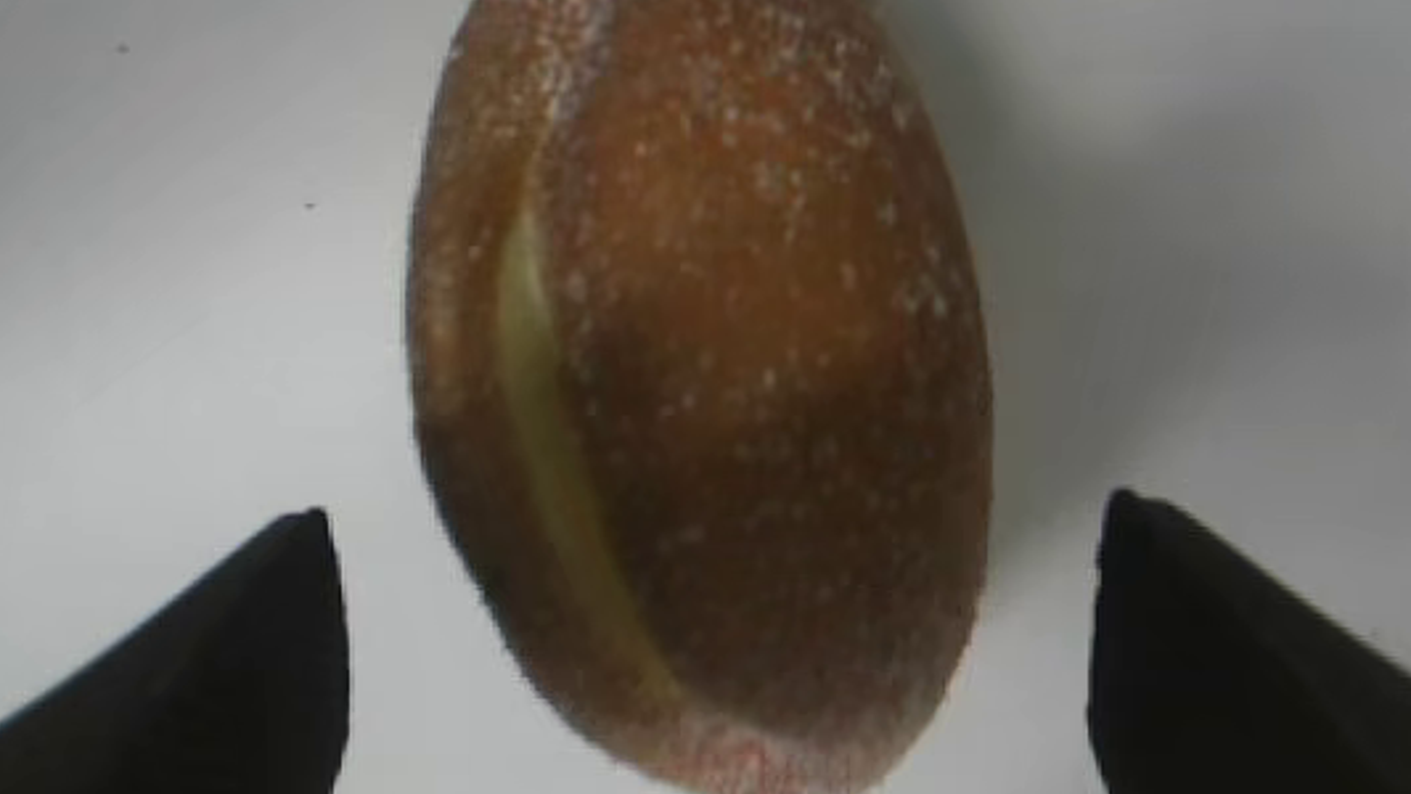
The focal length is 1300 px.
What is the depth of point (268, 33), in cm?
19.2
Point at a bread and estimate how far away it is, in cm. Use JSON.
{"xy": [702, 393], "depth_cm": 12.6}
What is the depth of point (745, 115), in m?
0.128
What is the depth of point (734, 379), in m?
0.126
